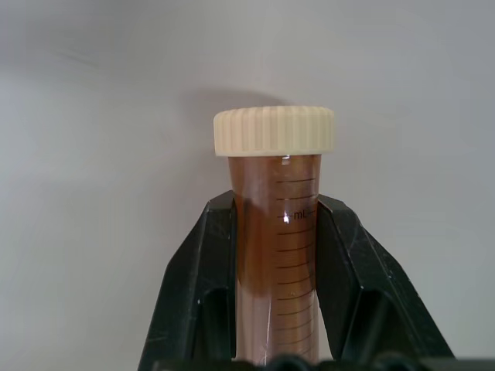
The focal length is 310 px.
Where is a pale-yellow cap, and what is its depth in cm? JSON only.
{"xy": [274, 131], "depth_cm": 7.9}
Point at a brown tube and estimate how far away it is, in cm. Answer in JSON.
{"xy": [278, 255], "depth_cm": 8.4}
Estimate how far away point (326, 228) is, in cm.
8.1
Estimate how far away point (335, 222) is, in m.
0.078
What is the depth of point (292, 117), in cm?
7.8
